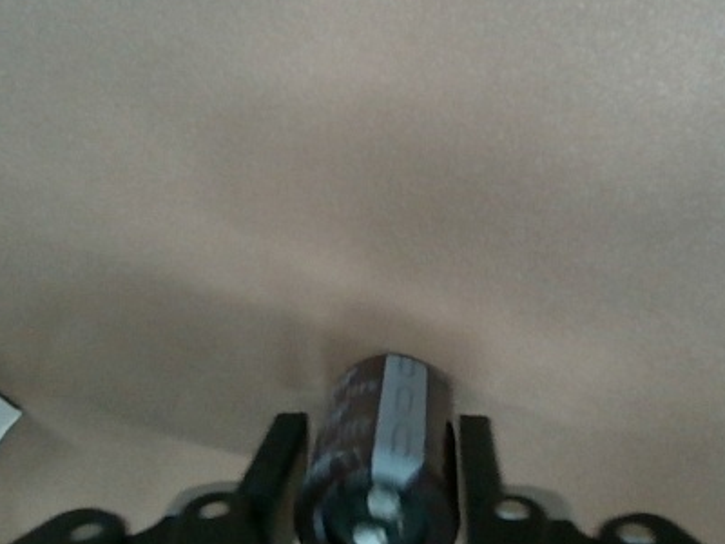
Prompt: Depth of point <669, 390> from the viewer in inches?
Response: 6.4 inches

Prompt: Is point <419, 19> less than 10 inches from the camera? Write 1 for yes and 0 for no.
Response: 1

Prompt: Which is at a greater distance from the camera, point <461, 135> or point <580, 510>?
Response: point <580, 510>

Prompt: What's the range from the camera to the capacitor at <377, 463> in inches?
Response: 5.0 inches

